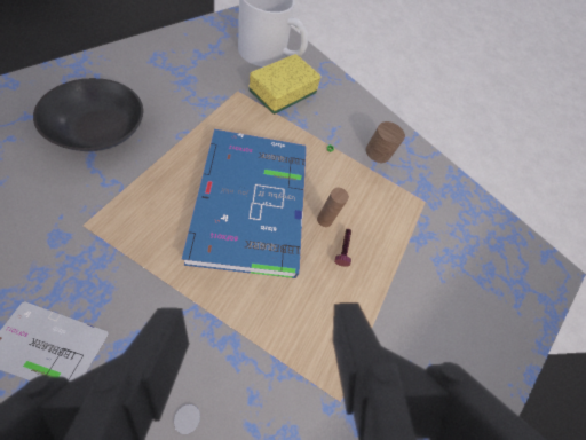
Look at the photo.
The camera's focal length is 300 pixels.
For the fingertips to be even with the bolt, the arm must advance 22.2cm.
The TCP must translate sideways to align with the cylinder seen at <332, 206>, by 6.0cm to the right.
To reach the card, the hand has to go left.
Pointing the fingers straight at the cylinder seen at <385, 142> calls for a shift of 14.5cm to the right and 0.6cm up.
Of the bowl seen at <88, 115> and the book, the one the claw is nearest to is the book.
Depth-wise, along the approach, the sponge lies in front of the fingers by 40.5cm.
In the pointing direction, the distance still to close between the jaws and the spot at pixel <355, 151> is 37.5cm.
